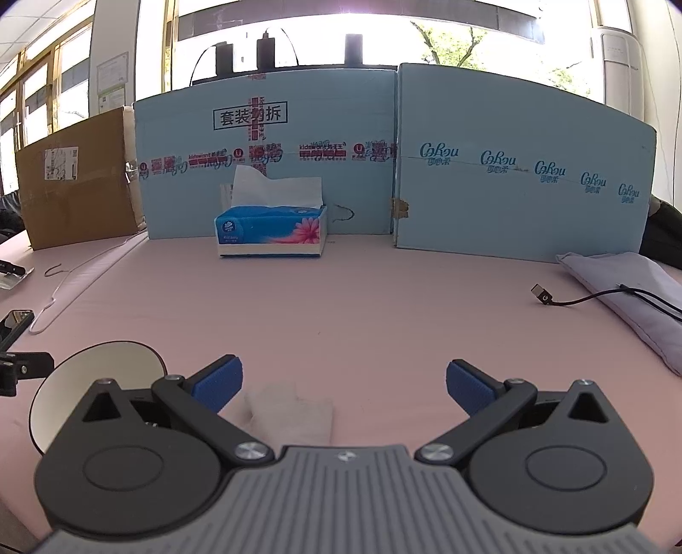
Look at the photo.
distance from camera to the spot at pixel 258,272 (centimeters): 41.4
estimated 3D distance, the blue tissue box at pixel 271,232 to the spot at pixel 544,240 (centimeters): 41.9
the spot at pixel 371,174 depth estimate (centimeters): 49.2
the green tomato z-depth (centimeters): Green tomato not found.
